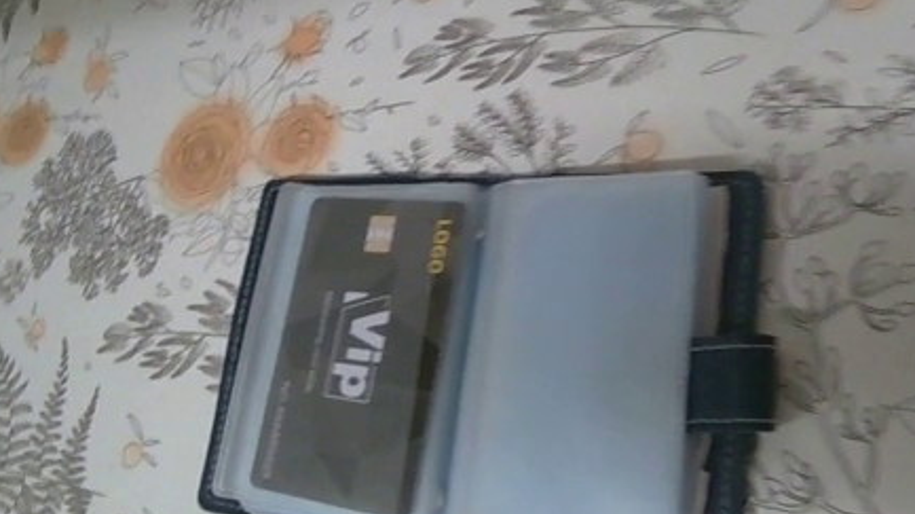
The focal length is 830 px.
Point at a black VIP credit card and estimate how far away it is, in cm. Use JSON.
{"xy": [349, 400], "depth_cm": 22.5}
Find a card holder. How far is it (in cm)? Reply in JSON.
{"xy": [603, 396], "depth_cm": 19.5}
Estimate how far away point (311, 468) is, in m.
0.22
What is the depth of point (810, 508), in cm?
18.3
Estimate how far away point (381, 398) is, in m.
0.22
